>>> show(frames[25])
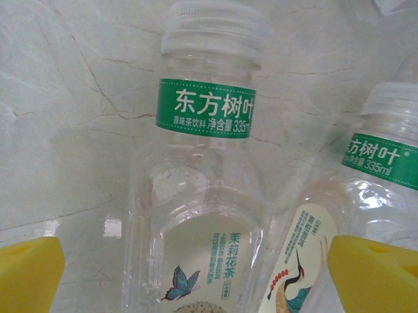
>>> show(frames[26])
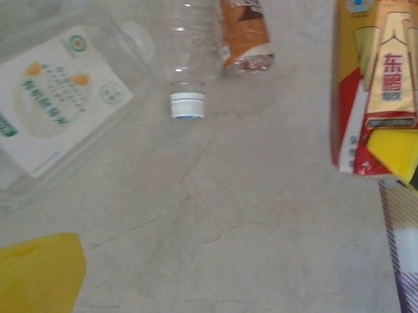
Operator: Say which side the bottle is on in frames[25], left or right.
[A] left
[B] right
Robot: B
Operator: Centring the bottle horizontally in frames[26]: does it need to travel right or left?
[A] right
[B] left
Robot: B
